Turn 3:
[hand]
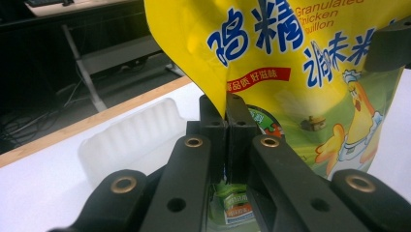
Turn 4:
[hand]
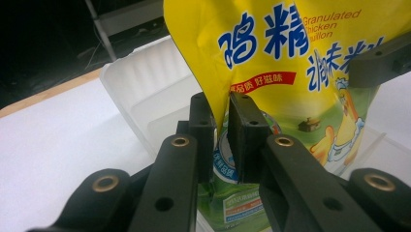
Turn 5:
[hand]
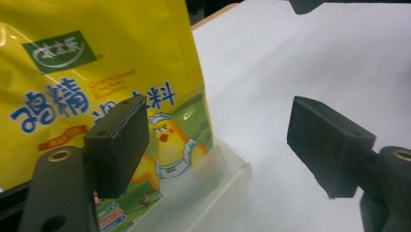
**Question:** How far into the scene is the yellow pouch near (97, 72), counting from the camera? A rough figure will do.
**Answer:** 0.13 metres

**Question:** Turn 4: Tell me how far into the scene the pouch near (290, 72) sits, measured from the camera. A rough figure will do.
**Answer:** 0.10 metres

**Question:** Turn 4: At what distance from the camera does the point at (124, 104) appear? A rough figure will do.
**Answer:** 0.20 metres

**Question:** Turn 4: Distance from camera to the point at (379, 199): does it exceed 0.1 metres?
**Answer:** no

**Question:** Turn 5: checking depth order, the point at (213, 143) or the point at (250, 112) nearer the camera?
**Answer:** the point at (213, 143)

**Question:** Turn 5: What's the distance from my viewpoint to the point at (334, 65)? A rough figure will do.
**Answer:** 0.32 metres

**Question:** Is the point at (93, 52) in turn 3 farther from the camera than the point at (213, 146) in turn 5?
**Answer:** yes

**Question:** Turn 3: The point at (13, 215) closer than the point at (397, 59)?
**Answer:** no

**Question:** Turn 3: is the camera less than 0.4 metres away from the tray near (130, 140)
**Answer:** yes

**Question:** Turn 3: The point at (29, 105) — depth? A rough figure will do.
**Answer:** 1.50 metres

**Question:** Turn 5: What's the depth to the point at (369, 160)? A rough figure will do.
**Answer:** 0.07 metres

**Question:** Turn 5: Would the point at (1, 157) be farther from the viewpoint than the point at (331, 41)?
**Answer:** no

